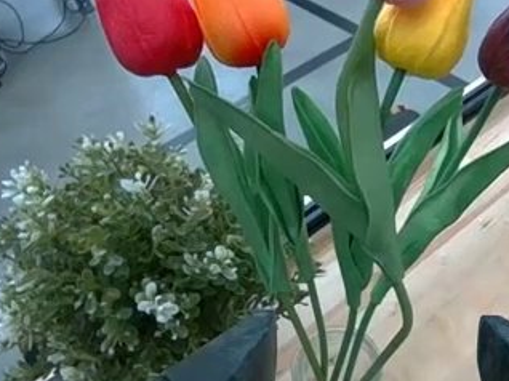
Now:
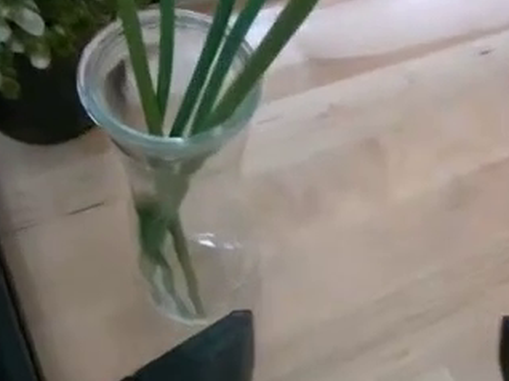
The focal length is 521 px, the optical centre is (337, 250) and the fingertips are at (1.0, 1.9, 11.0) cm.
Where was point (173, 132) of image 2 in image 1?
out of view
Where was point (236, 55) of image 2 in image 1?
[362, 343]
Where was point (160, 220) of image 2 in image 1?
out of view
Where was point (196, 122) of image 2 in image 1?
out of view
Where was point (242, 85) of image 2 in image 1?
[377, 367]
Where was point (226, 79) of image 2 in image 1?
[358, 356]
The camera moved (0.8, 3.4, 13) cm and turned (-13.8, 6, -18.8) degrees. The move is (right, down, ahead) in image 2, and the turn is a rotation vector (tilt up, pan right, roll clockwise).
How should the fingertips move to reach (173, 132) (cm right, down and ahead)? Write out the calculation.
Same point in image 1: out of view, so can't triangulate
Depth ≈ 15.1 cm
Right of the camera = (x - centre x) × depth / focal length = (173 - 337) × 15.1 / 521 = -4.8 cm
Down from the camera = (y - centre y) × depth / focal length = (132 - 250) × 15.1 / 521 = -3.4 cm
From the fingertips = (right, down, depth) - fingertips = (-4.8, -3.4, 15.1) - (1.0, 1.9, 11.0) = (-5.8, -5.3, 4.1) cm
Would closing now pinch that exact spot? no
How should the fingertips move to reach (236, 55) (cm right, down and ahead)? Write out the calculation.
Same point in image 1: (362, 343)
Lens distortion: small
Without the rotation = (362, 343) rotated by (13.8, -6, 18.8) degrees = (298, 213)
Shift in y = 213 - 55 = 158 px
Pixels from centre = 213 - 250 = -37 px
Depth = (focal length × move down - pixels from centre × move ahead) / shift = (521 × 3.4 - (-37) × 13) / 158 = (1771.4 - (-481)) / 158 = 2252.4 / 158 = 14.3 cm
Right of the camera = (x - centre x) × depth / focal length = (236 - 337) × 14.3 / 521 = -2.8 cm
Down from the camera = (y - centre y) × depth / focal length = (55 - 250) × 14.3 / 521 = -5.4 cm
From the fingertips = (right, down, depth) - fingertips = (-2.8, -5.4, 14.3) - (1.0, 1.9, 11.0) = (-3.8, -7.3, 3.3) cm
Would closing now pinch that exact spot? no
